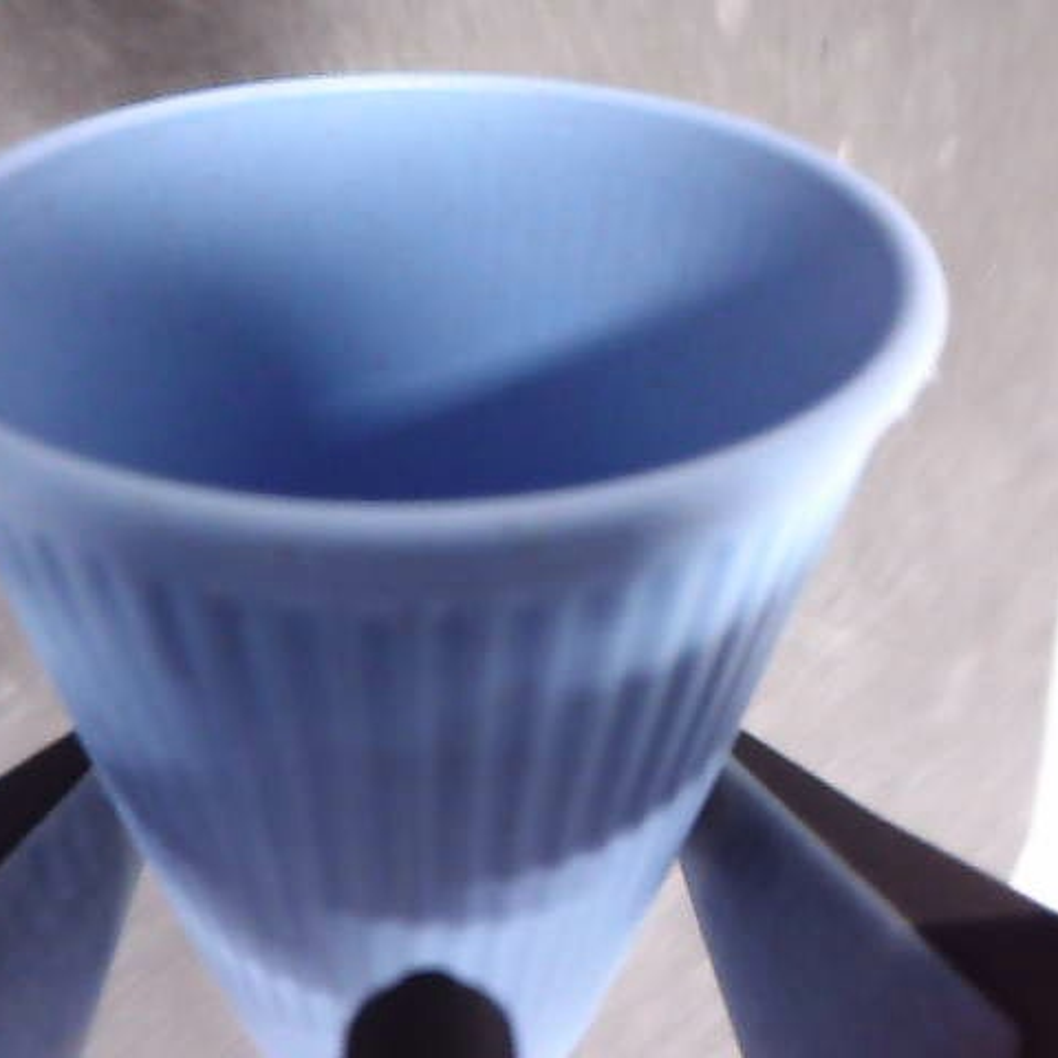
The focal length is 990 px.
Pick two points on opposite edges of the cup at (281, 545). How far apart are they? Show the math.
True size ≈ 8.6 cm
Opposite edges: (132, 830), (527, 81)
Apparent size = √((527 - 132)² + (830 - 81)²) = 847 px
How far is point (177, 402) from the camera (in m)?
0.113
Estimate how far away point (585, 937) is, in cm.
9.3
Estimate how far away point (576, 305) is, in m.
0.117
